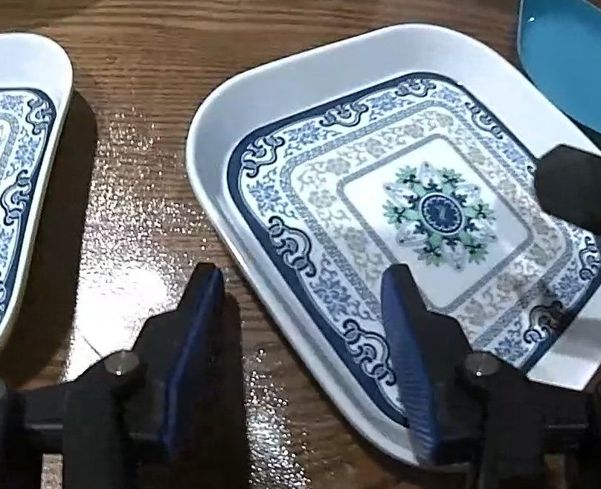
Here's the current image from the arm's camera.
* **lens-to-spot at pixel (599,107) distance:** 20.0 cm
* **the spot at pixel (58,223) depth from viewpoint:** 13.7 cm
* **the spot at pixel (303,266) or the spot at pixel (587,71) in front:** the spot at pixel (303,266)
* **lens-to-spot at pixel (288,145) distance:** 16.0 cm
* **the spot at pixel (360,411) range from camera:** 11.4 cm
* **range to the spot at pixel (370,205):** 15.4 cm
